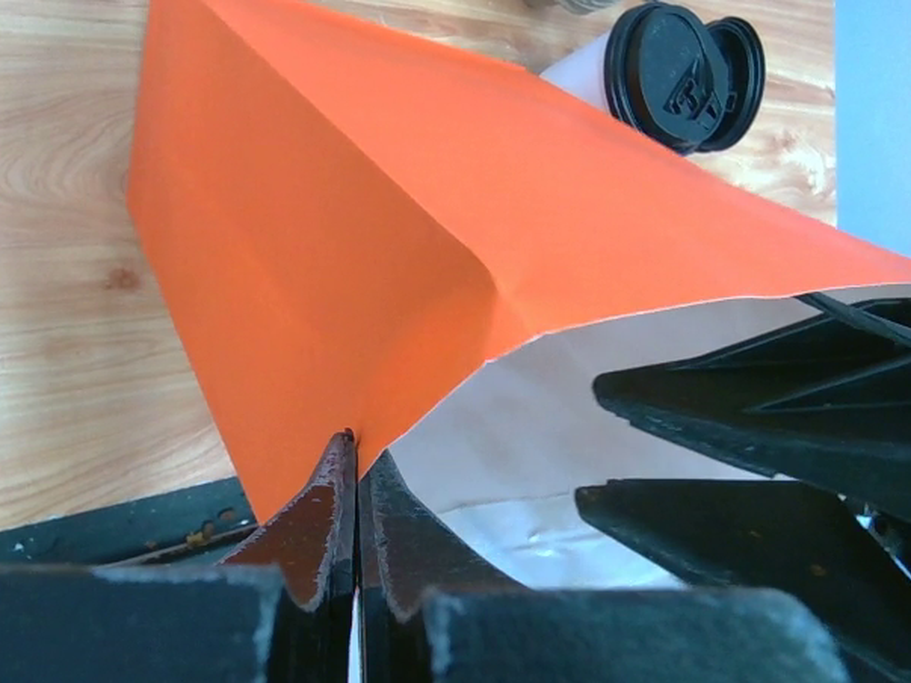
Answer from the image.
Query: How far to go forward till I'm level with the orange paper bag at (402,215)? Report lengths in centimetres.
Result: 3.2 centimetres ahead.
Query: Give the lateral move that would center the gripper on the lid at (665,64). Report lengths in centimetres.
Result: Probably 17.3 centimetres right.
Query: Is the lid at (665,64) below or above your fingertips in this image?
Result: The lid at (665,64) appears above the fingertips in the image.
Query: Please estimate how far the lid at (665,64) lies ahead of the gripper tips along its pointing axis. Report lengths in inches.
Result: The lid at (665,64): 11.3 inches.
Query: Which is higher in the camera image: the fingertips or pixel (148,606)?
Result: In the camera image, the fingertips appear higher than pixel (148,606).
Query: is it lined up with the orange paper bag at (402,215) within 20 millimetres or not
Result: No.
